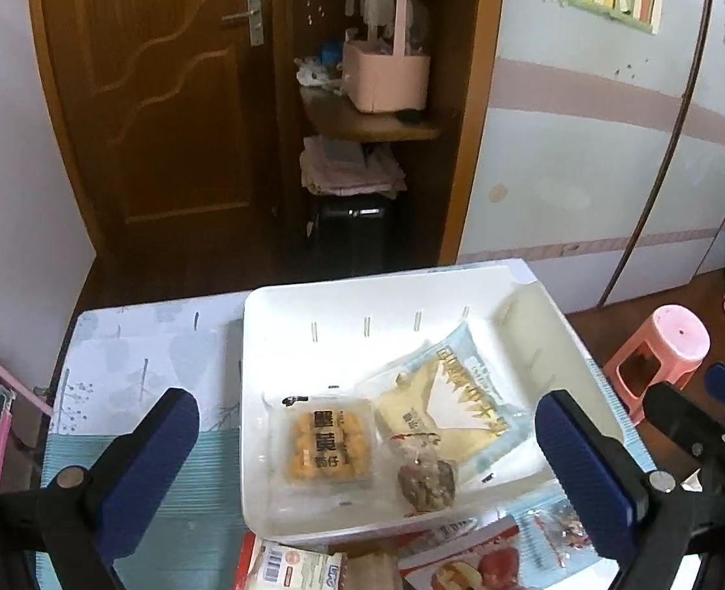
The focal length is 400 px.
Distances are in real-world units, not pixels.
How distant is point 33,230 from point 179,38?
0.805 meters

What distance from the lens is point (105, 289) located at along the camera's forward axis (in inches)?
54.74

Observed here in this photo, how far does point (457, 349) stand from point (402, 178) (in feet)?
2.857

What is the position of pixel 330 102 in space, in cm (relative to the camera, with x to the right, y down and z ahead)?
(-8.5, -50.7, 97.2)

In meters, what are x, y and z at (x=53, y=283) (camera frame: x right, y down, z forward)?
(-1.098, -0.026, 1.114)

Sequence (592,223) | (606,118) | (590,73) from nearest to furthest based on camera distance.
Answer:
(590,73) → (606,118) → (592,223)

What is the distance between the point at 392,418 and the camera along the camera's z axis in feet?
1.187

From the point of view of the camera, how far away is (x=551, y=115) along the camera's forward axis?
81.3cm

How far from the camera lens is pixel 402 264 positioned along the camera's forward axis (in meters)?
1.297

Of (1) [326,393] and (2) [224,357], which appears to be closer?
(1) [326,393]

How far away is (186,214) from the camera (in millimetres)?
1476

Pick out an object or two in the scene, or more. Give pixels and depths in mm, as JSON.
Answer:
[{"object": "tray", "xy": [300, 320], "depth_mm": 433}]

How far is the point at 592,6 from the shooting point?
0.614 metres

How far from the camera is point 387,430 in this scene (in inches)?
13.81

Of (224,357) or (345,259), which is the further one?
(345,259)

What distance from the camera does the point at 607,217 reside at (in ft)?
3.620

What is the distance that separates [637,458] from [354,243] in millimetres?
1021

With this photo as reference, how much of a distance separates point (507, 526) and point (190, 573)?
0.267 metres
